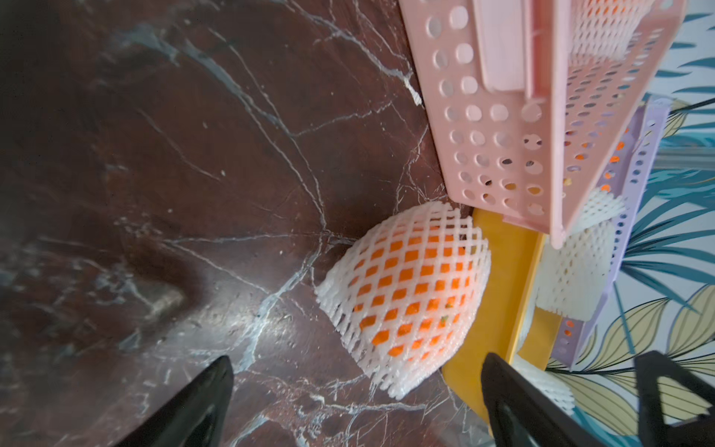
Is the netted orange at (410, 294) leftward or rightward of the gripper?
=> Right.
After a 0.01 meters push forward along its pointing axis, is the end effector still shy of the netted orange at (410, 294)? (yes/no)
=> Yes.
